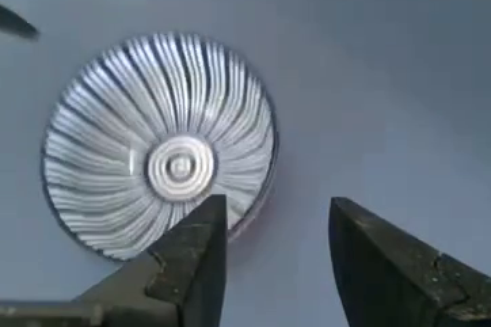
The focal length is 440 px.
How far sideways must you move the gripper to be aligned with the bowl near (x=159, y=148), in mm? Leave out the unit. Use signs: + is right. -56
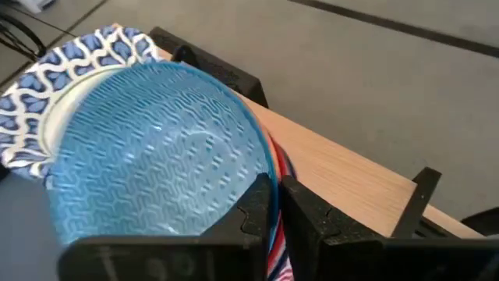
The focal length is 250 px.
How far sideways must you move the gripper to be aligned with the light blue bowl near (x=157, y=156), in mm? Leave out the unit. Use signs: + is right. -66
